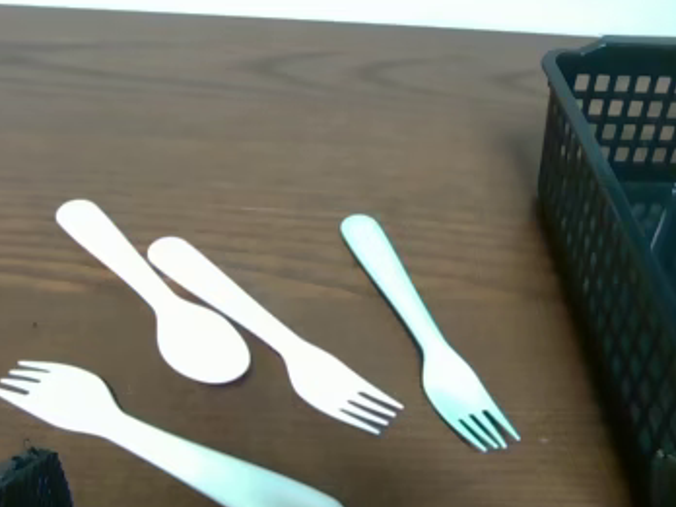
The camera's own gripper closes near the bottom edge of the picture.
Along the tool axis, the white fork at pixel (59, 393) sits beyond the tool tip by 14.1 centimetres.
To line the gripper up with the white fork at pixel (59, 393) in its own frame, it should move 12.2 centimetres left and 9.3 centimetres down.
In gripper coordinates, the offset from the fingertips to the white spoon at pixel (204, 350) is 6.6 centimetres left, 8.9 centimetres down and 16.6 centimetres forward.
